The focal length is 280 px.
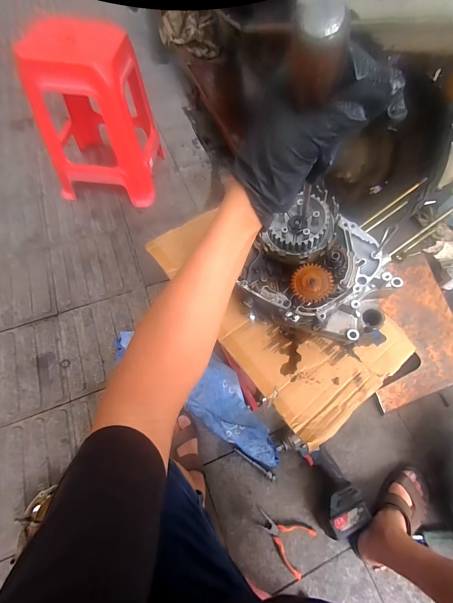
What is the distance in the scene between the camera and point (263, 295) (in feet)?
1.508

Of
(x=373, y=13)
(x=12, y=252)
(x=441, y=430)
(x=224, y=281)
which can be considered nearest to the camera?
(x=224, y=281)

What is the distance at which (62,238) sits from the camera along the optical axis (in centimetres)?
104.5

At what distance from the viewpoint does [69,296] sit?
0.990 metres

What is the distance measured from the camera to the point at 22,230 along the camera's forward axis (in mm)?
1035

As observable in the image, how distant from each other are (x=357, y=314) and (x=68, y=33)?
1.197 m

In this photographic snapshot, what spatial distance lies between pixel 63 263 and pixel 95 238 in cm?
14.3

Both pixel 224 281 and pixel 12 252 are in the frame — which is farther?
pixel 12 252

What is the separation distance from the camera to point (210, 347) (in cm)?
29.3

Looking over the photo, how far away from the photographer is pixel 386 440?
0.804 meters

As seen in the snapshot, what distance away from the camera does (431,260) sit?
1090 mm

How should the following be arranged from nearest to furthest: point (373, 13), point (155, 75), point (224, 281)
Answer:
point (224, 281) → point (373, 13) → point (155, 75)

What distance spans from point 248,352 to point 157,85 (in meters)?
1.841

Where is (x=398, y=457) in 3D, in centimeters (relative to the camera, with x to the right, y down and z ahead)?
(49.3, 44.7, 79.0)

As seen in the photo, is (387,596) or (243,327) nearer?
(243,327)

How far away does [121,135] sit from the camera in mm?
963

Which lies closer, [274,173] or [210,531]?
[274,173]

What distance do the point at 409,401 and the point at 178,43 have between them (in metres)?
1.909

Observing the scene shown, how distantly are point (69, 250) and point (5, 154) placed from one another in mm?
669

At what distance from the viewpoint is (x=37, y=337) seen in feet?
2.937

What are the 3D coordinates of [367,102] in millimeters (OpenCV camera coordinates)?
(85, -120, 166)

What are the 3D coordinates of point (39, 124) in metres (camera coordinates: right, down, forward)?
(-0.613, -0.580, 0.905)

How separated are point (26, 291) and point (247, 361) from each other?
0.902 metres
